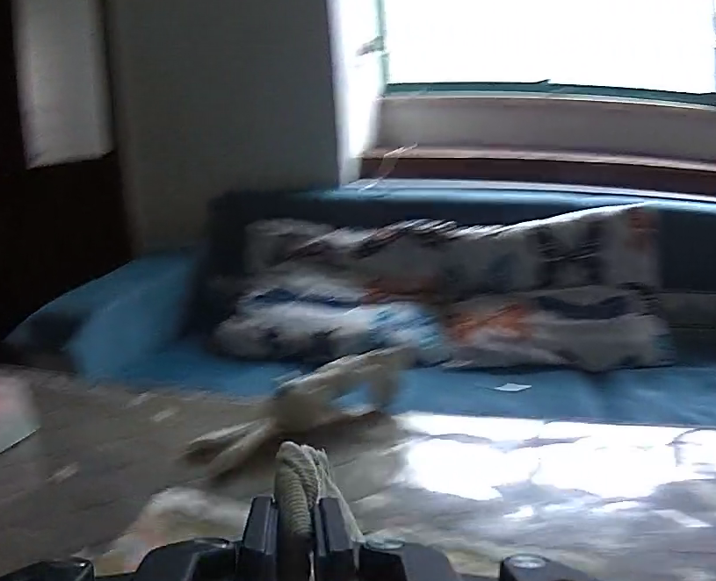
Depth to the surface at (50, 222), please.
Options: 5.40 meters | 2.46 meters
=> 2.46 meters
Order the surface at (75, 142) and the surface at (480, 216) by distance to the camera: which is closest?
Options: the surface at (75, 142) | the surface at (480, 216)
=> the surface at (480, 216)
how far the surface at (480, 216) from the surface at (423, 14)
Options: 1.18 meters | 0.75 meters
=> 1.18 meters
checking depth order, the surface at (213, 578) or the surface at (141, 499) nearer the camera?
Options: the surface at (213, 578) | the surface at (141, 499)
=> the surface at (213, 578)
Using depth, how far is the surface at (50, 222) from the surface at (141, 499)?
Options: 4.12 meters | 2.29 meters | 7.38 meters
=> 2.29 meters
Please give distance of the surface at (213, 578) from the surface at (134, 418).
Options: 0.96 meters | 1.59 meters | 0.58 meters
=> 0.58 meters
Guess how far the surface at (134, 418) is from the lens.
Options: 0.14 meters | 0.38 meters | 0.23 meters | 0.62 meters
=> 0.62 meters
